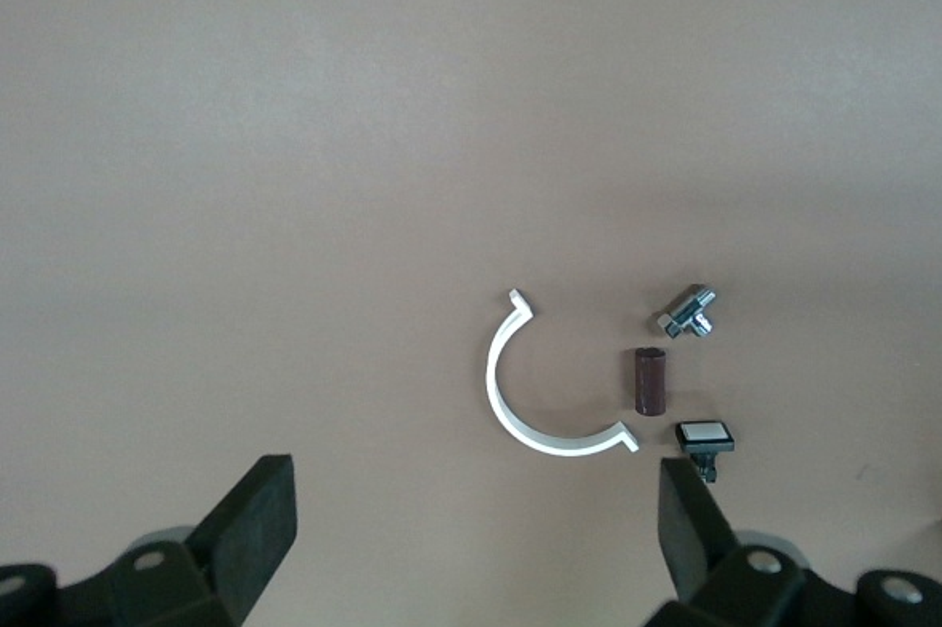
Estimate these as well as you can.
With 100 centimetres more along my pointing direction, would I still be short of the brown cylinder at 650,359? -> No
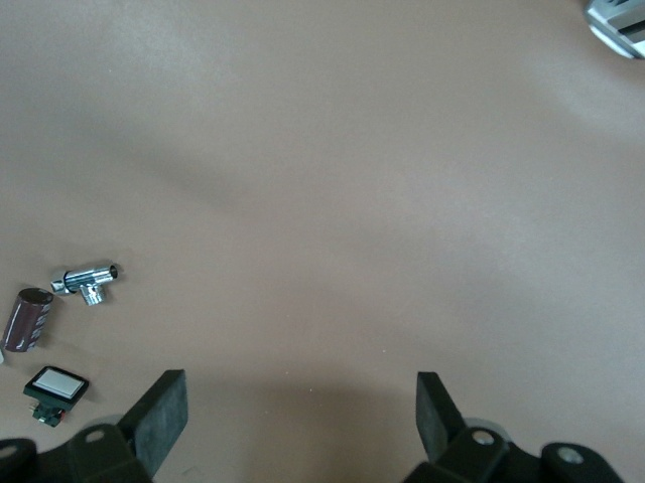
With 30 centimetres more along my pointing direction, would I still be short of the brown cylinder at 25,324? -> No
